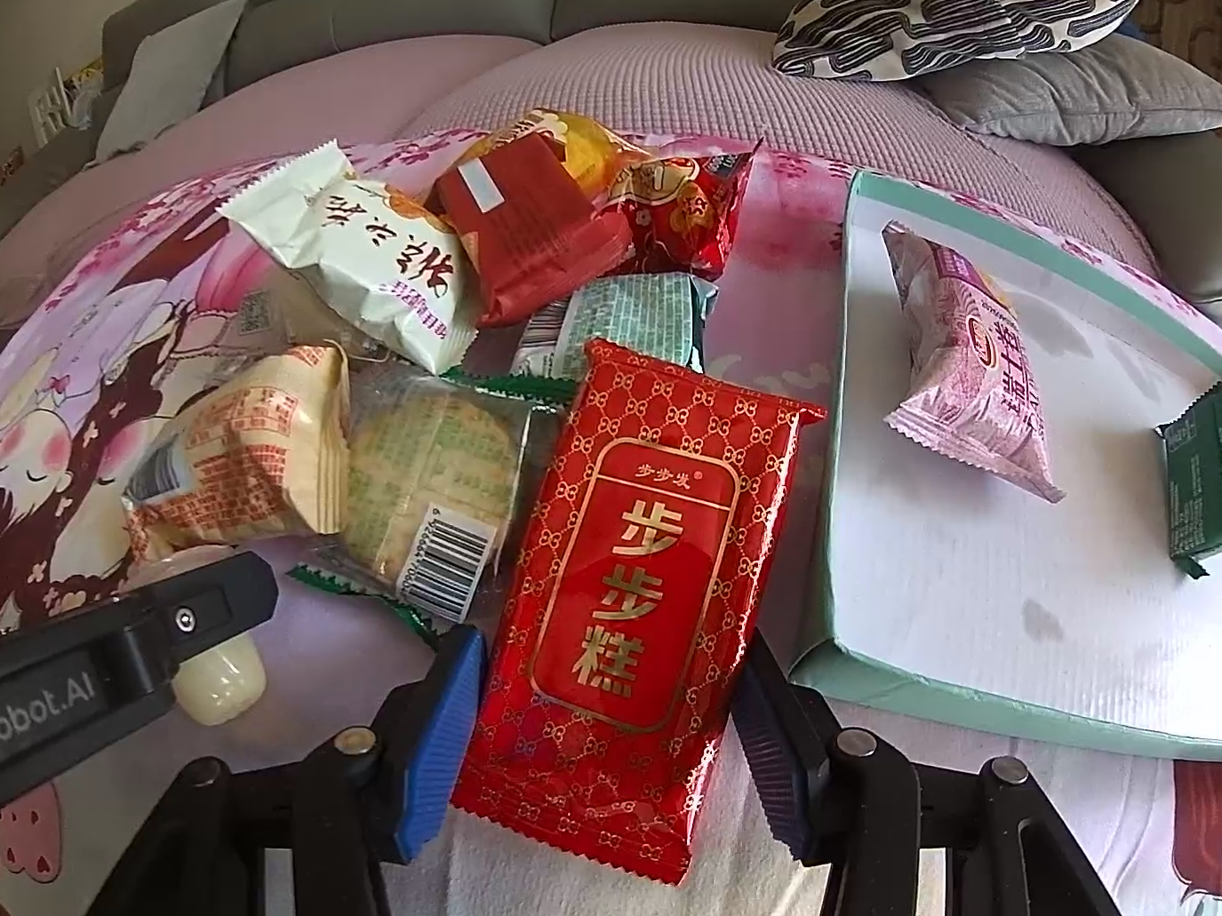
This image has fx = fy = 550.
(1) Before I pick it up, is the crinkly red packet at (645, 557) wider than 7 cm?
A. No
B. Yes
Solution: A. No
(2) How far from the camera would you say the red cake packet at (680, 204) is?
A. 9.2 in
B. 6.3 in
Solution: B. 6.3 in
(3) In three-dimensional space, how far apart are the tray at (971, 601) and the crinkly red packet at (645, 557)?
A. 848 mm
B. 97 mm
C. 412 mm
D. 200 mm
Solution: B. 97 mm
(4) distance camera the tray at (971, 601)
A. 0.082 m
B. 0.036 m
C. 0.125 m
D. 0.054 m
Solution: C. 0.125 m
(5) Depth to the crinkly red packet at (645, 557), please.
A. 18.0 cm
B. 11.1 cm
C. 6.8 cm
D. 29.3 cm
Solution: B. 11.1 cm
